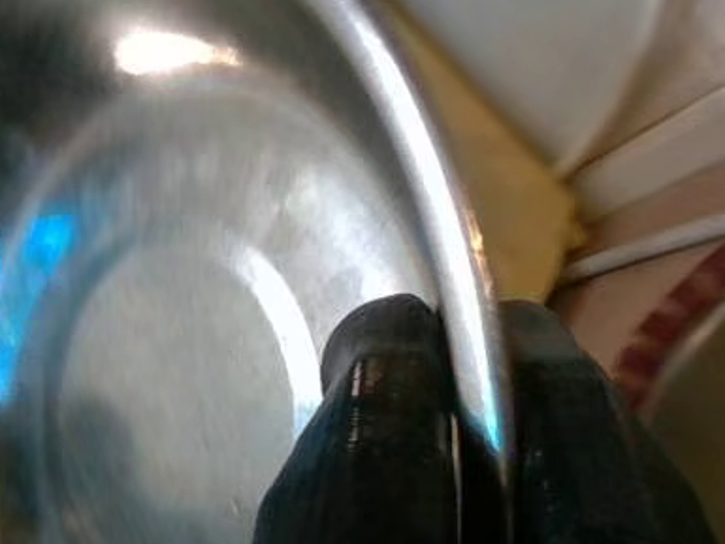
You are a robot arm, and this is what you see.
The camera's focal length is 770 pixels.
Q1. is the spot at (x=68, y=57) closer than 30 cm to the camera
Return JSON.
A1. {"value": true}

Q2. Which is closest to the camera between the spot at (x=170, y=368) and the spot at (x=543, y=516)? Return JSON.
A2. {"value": "spot at (x=543, y=516)"}

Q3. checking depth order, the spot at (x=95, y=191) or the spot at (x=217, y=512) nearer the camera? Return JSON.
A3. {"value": "spot at (x=217, y=512)"}

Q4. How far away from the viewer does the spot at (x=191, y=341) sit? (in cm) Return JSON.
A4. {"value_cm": 14.3}

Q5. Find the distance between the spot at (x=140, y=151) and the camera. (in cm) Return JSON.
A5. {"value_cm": 15.4}

